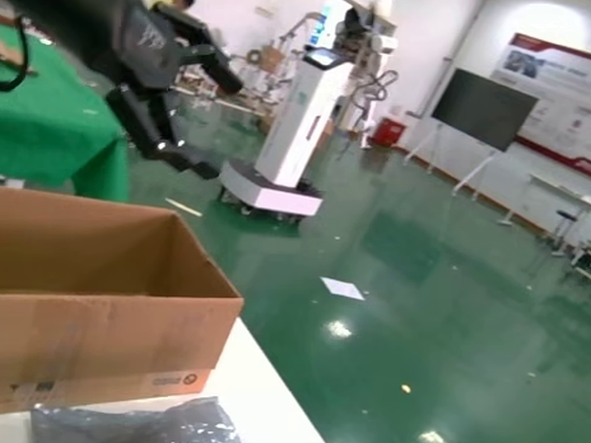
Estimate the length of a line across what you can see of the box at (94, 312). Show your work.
Actual size ≈ 28.5 cm
Edge pixels: (84, 199), (102, 401)
Size in pixels = √((102 − 84)² + (401 − 199)²) = 203 px
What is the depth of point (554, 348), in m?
3.59
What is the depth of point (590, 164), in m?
6.00
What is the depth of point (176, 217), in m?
0.80
